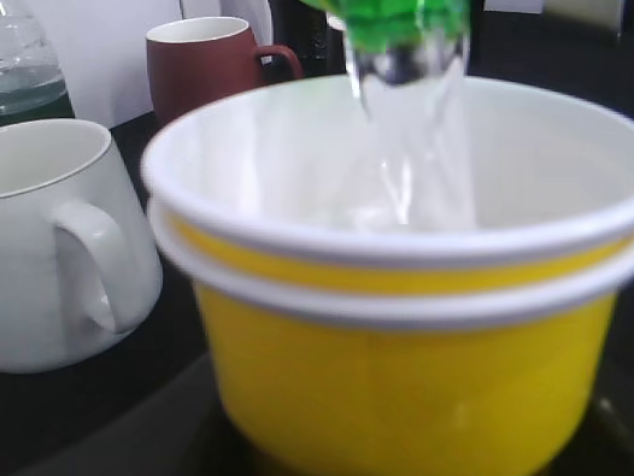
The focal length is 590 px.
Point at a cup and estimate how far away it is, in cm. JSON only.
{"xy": [78, 268], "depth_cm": 24.4}
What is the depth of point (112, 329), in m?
0.251
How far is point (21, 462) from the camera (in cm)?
21.6
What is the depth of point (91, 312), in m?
0.252
